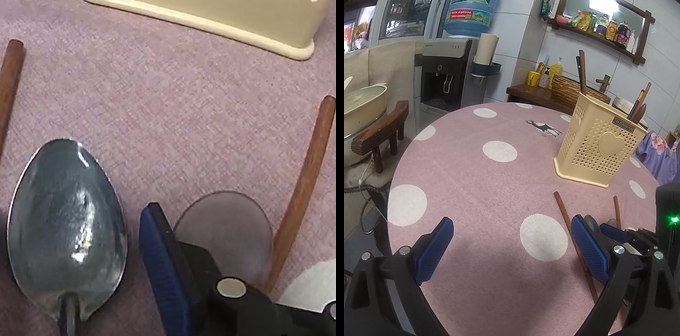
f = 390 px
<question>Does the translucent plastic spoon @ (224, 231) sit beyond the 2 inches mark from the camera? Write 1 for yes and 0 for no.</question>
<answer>1</answer>
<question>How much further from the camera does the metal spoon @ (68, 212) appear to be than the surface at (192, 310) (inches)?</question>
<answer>1.2</answer>
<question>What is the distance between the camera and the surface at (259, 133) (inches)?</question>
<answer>6.5</answer>
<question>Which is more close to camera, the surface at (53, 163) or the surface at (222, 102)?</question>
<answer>surface at (53, 163)</answer>
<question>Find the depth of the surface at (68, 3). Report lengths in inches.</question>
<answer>7.2</answer>
